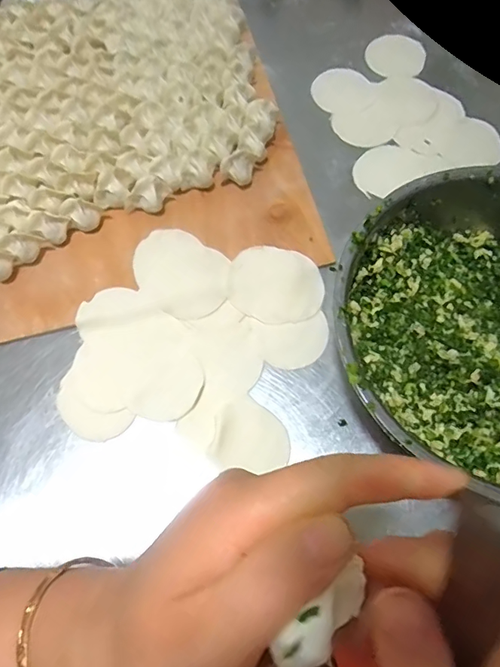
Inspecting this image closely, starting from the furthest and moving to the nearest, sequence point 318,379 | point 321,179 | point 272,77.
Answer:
point 272,77 → point 321,179 → point 318,379

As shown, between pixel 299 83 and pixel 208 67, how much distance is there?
115 millimetres

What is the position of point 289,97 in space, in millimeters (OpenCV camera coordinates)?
(48, -284, 550)

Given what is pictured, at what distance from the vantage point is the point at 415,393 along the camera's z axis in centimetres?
37.8

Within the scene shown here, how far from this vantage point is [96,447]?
408 mm

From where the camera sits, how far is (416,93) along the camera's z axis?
55.4 cm

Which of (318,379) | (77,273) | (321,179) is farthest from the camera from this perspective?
(321,179)

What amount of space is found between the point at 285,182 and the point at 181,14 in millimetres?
267

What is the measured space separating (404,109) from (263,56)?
0.627ft

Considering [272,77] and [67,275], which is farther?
[272,77]

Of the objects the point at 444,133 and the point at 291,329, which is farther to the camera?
the point at 444,133

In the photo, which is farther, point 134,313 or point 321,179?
point 321,179

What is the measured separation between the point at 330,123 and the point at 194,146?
0.168 meters

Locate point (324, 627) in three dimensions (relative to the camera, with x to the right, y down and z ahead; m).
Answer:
(0.023, 0.090, 0.140)

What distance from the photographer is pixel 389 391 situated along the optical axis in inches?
14.65

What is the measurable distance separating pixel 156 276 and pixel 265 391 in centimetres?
16.0

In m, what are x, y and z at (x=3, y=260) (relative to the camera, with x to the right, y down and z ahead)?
(-0.242, -0.072, 0.448)

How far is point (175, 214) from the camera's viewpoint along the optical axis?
19.45 inches

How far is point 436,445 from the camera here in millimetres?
352

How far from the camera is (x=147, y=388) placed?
42.2 cm

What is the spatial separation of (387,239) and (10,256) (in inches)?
14.35

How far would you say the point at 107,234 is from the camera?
488 millimetres

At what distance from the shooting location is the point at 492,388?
0.365m
